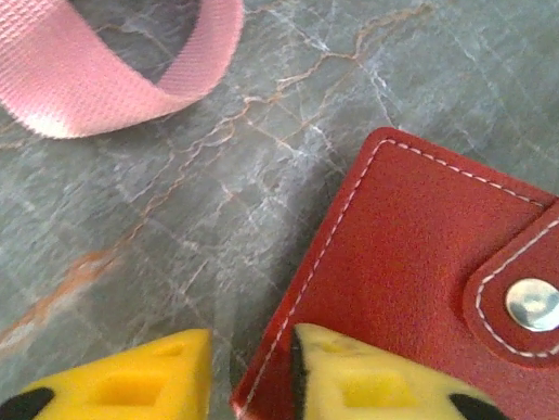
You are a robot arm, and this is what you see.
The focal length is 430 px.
Taking the gripper as zero, is the snap's sideways error toward the camera's left or right?
right

Hand placement for shoving the snap away from the gripper: left or right side of it, from the camera's view?
left

